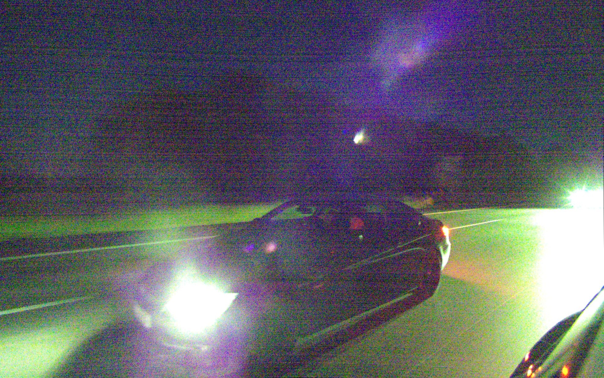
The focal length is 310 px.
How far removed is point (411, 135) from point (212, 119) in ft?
107

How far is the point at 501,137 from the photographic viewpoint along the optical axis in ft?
251

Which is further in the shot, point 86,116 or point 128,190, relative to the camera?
point 86,116

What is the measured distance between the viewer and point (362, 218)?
4.89 metres

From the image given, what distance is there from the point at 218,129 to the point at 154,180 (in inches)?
229

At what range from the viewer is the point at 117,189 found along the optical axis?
22225mm

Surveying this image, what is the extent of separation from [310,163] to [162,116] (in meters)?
12.7

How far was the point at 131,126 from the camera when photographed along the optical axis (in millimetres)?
22366

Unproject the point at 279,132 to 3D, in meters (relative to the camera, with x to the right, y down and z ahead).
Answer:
(-1.64, -4.40, 27.04)

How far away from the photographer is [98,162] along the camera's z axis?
2271 centimetres

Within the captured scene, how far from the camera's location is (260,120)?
24.5 m

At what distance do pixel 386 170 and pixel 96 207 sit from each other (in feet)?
93.5

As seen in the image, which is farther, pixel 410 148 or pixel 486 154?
pixel 486 154

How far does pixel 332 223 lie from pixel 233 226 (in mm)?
7819

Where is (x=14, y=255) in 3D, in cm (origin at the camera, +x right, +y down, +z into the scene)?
(-641, 152, 707)

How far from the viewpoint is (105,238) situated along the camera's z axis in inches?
363

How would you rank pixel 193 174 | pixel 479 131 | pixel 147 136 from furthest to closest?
pixel 479 131 → pixel 193 174 → pixel 147 136

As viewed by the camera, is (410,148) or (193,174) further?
(410,148)

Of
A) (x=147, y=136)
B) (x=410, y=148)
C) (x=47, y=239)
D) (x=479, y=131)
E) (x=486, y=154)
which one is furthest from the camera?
(x=479, y=131)

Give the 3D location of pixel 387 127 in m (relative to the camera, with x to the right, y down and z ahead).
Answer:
(12.64, -7.92, 44.09)

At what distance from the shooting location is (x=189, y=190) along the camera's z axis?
22.8 metres

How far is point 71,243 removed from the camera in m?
8.61

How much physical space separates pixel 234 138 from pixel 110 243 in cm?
2074
